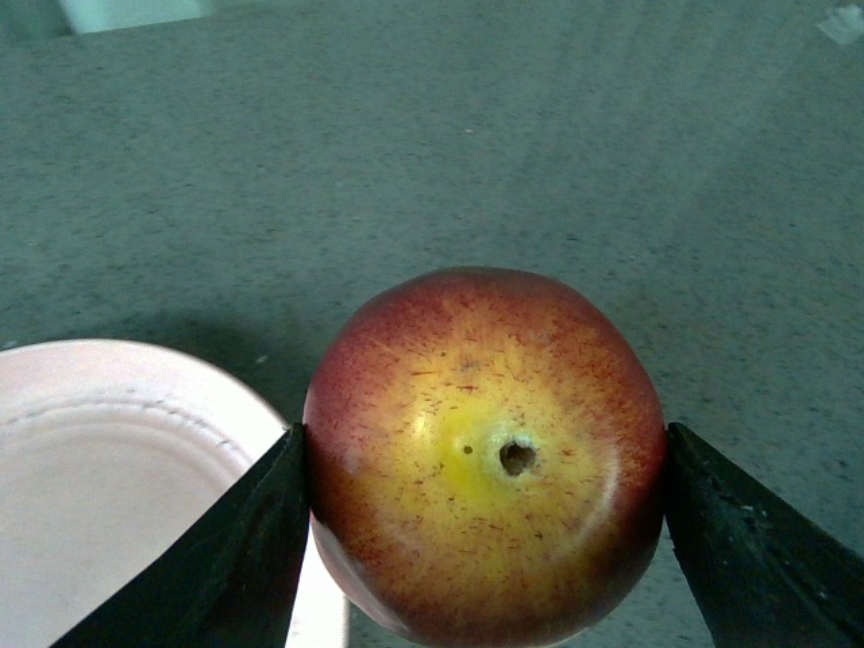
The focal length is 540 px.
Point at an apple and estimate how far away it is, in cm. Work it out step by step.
Position in the image: (483, 417)
Endpoints: (307, 459), (665, 454)
Size in pixels = √((665 − 307)² + (459 − 454)²) = 358 px
Actual size ≈ 6.1 cm
Depth = focal length × actual size / size in pixels = 540 × 6.1 / 358 = 9.2 cm
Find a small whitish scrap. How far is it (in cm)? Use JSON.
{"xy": [844, 23], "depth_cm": 48.9}
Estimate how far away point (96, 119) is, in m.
0.332
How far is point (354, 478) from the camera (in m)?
0.087
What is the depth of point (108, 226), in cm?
29.4
